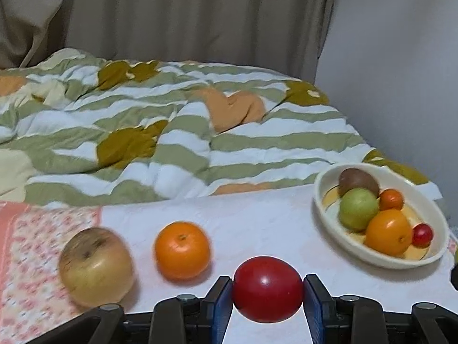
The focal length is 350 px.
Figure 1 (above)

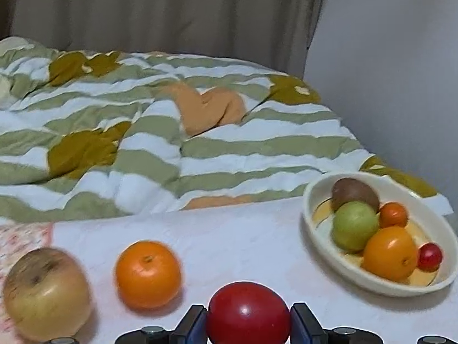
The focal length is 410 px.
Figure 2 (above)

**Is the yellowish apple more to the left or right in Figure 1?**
Left

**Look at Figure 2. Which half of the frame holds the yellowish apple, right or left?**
Left

